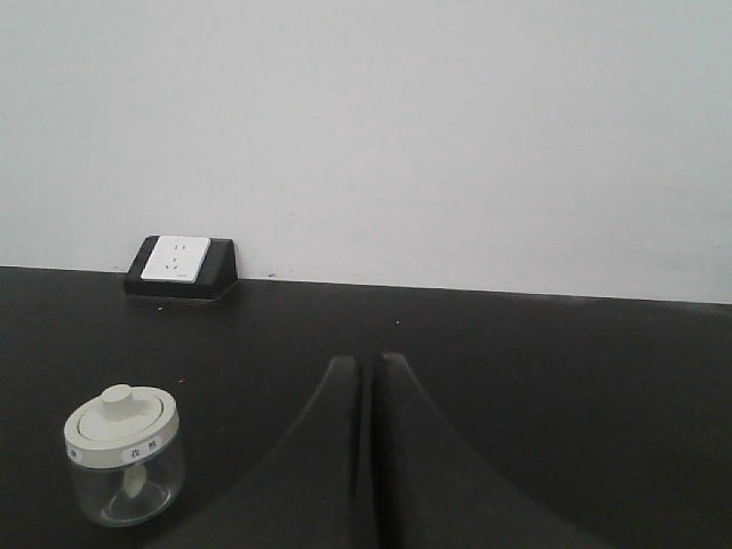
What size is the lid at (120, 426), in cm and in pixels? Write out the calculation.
Actual span ≈ 6.1 cm
Edge pixels: (111, 387), (130, 464)
Span in the image = √((130 − 111)² + (464 − 387)²) = 79 px
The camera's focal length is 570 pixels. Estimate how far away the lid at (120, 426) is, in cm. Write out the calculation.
Depth = focal length × actual span ÷ span in the image = 570 × 6.1 ÷ 79 = 44.0 cm
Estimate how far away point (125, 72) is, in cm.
84.8
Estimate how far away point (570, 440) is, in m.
0.539
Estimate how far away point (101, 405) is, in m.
0.444
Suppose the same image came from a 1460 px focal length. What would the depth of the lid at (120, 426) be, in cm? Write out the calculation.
Depth = focal length × actual span ÷ span in the image = 1460 × 6.1 ÷ 79 = 112.7 cm
